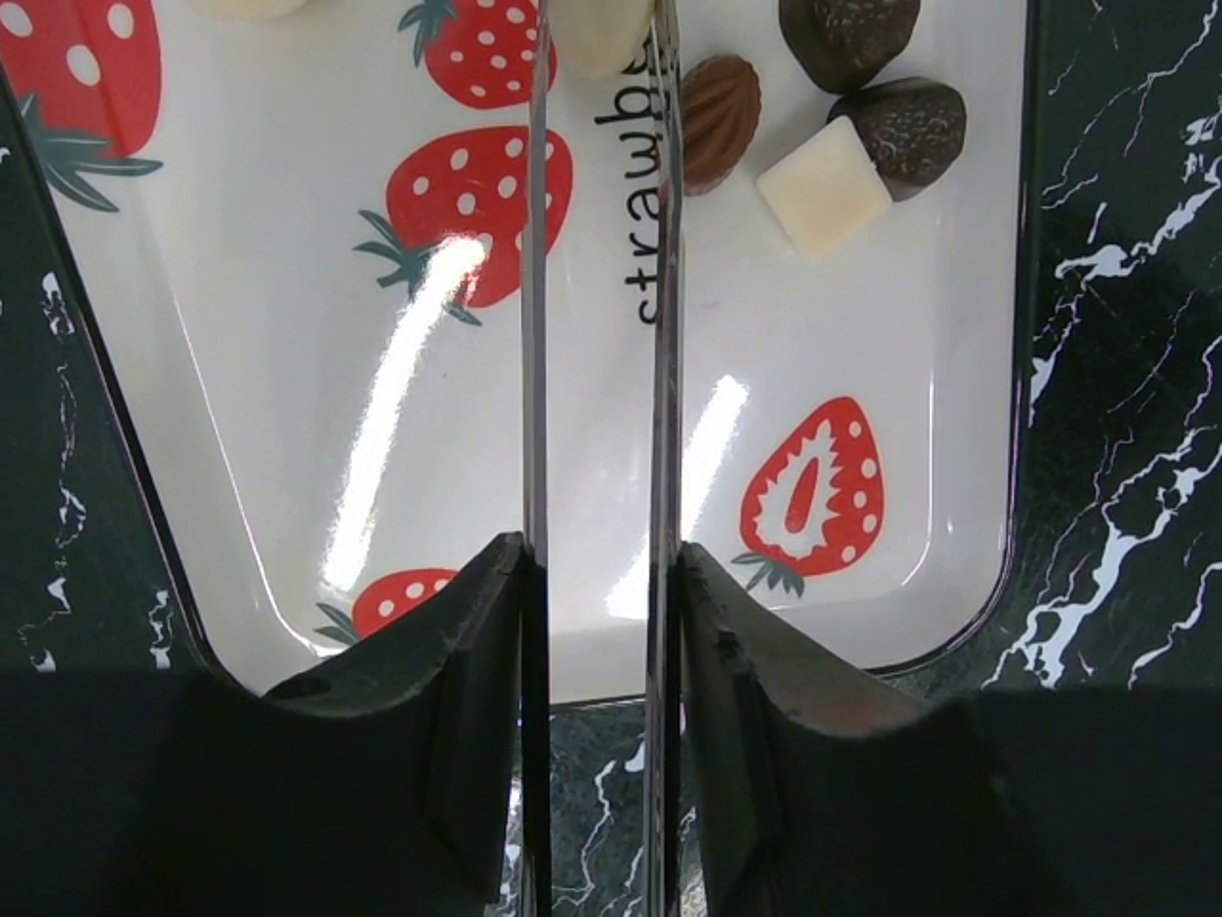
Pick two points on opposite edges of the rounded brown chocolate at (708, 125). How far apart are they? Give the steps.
Physical size ≈ 1.9 cm
Opposite edges: (682, 125), (757, 125)
Size in pixels = 757 - 682 = 75 px
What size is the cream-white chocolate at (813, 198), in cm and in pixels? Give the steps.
Physical size ≈ 2.9 cm
Opposite edges: (779, 223), (870, 159)
Size in pixels = √((870 - 779)² + (223 - 159)²) = 111 px
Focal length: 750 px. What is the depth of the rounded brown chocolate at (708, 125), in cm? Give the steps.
Distance = focal length × physical size / size in pixels = 750 × 1.9 / 75 = 19.0 cm
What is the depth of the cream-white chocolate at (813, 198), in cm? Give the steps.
Distance = focal length × physical size / size in pixels = 750 × 2.9 / 111 = 19.6 cm
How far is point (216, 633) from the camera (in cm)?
23.9
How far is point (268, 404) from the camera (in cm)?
22.6
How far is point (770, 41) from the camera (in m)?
0.192
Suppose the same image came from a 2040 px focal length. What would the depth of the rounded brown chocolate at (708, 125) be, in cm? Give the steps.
Distance = focal length × physical size / size in pixels = 2040 × 1.9 / 75 = 51.7 cm
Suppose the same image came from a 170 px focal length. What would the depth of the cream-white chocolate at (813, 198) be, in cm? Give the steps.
Distance = focal length × physical size / size in pixels = 170 × 2.9 / 111 = 4.4 cm
